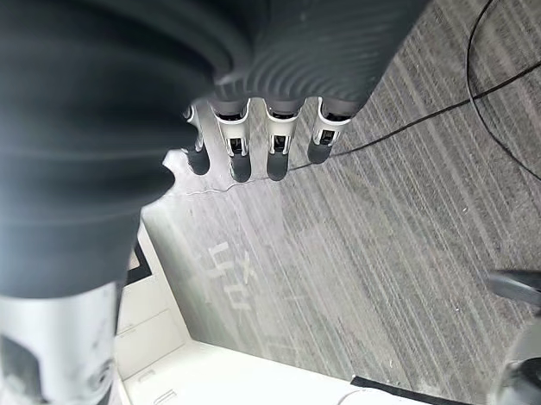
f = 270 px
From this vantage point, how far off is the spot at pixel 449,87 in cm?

Somewhere near 60 cm.

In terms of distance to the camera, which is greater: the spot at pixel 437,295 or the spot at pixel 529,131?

It would be the spot at pixel 437,295.

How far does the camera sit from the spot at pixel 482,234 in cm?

It's roughly 62 cm from the lens.

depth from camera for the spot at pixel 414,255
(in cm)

75 cm, roughly.

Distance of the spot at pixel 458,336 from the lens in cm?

Roughly 71 cm from the viewpoint.

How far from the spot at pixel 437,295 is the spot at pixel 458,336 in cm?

Estimated: 11 cm.

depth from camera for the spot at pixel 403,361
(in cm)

I'd say 85 cm.

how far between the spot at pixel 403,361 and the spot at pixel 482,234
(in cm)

Just about 49 cm.

